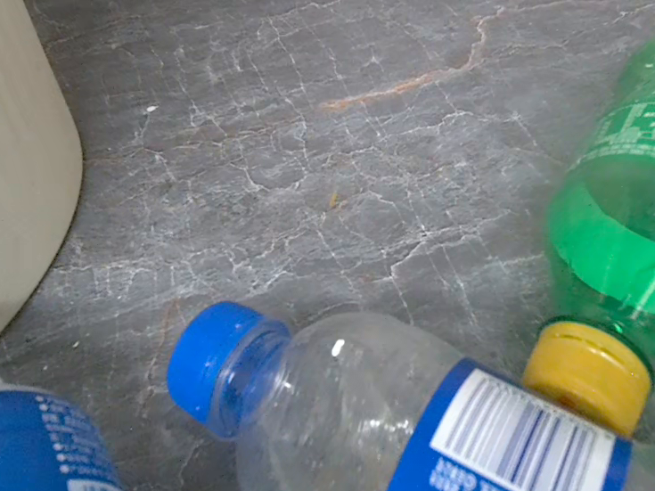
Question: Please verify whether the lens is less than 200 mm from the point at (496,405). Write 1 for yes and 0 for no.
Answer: 1

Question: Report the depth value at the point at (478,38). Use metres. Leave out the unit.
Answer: 0.303

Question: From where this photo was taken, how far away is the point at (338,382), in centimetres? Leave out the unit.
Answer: 13.6

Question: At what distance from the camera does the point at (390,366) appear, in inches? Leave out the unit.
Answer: 5.3

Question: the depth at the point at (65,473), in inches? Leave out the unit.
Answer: 5.5

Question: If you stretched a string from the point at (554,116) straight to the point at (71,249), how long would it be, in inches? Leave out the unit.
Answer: 8.1

